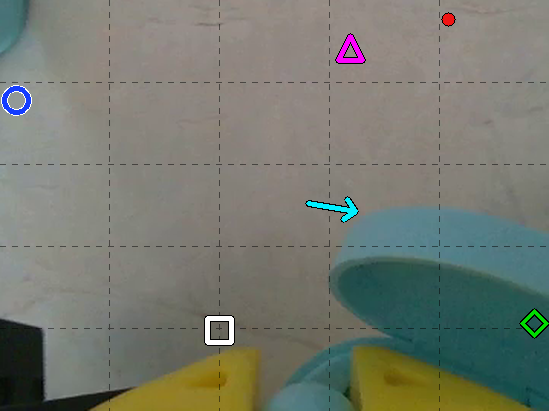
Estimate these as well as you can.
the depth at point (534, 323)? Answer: approx. 8.4 cm
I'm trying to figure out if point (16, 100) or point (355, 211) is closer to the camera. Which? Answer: point (355, 211)
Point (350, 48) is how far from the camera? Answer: approx. 14.1 cm
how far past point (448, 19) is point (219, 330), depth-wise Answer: approx. 3.9 cm
